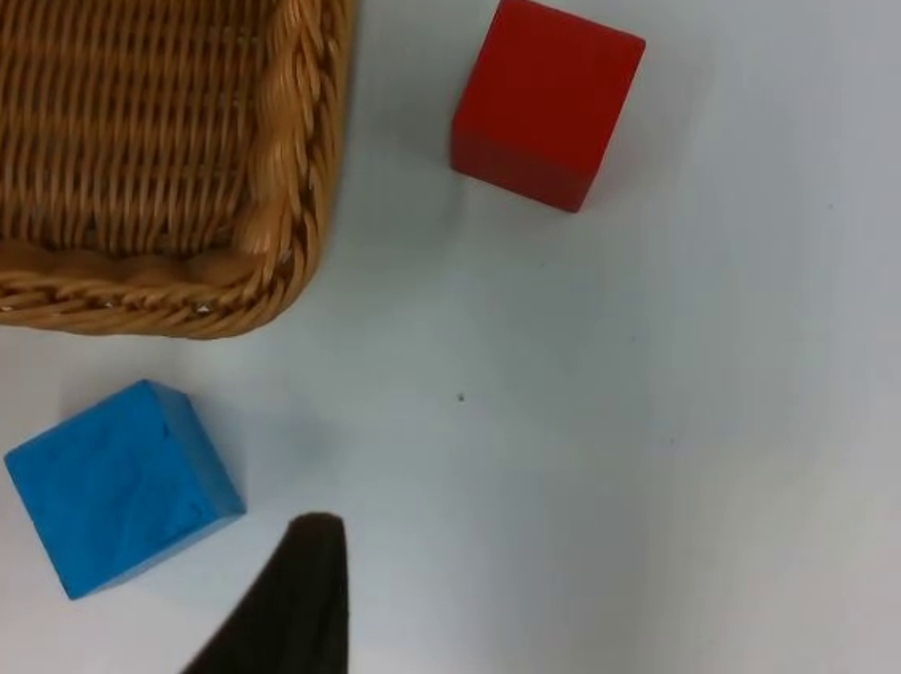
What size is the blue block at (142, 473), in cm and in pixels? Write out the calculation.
True size ≈ 6.0 cm
Edge pixels: (37, 530), (207, 440)
Size in pixels = √((207 - 37)² + (530 - 440)²) = 192 px
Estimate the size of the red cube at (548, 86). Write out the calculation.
True size ≈ 6.2 cm
Edge pixels: (509, 188), (575, 16)
Size in pixels = √((575 - 509)² + (188 - 16)²) = 184 px
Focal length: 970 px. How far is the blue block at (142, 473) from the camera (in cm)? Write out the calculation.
Distance = focal length · true size / size in pixels = 970 · 6.0 / 192 = 30.3 cm
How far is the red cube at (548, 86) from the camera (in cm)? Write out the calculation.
Distance = focal length · true size / size in pixels = 970 · 6.2 / 184 = 32.7 cm
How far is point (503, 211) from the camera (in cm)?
35.2
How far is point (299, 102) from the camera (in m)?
0.30
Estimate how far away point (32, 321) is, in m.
0.29
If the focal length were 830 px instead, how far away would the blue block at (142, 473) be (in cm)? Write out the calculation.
Distance = focal length · true size / size in pixels = 830 · 6.0 / 192 = 25.9 cm
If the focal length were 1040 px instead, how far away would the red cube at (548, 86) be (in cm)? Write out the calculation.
Distance = focal length · true size / size in pixels = 1040 · 6.2 / 184 = 35.0 cm
